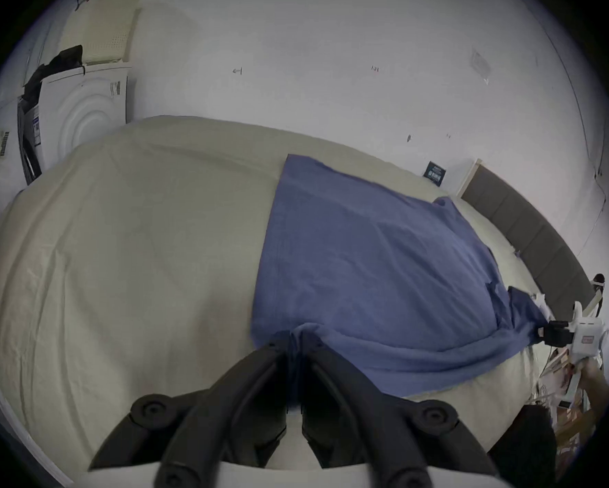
- Is point (137,149) out past 28 in from the camera?
[A] No [B] Yes
- A
- Point (137,149) from point (462,190), distance?
[A] 104.9 in [B] 67.7 in [C] 162.5 in [D] 43.7 in
- B
- If I'm looking through this camera, how far away is point (461,181)?
[A] 19.8 in [B] 193.2 in [C] 90.4 in [D] 42.3 in
- D
- I'd like the distance from the camera to point (462,190).
[A] 77.2 in [B] 42.3 in [C] 140.9 in [D] 23.2 in
- B
